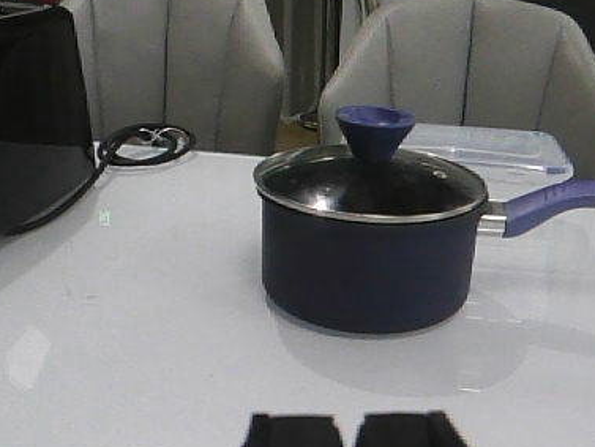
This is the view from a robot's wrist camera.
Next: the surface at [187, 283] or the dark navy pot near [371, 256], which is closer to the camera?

dark navy pot near [371, 256]

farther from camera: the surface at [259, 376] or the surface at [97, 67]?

surface at [97, 67]

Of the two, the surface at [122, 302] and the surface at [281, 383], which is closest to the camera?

surface at [281, 383]

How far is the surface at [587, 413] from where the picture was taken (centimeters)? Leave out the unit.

45.3

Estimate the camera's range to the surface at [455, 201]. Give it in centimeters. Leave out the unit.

52.0

